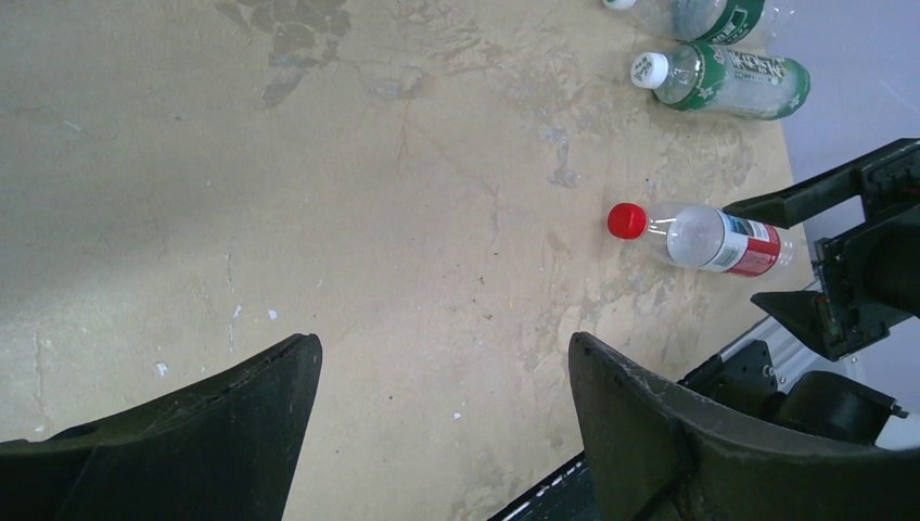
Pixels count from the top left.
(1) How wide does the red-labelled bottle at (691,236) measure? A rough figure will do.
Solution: About 2 in, judging by the image.
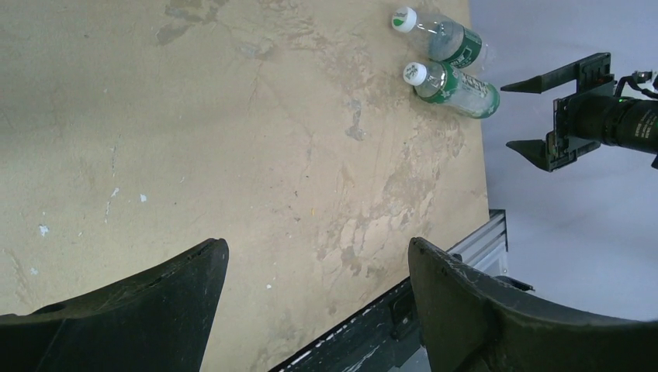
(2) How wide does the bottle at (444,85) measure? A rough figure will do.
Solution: About 2 in, judging by the image.
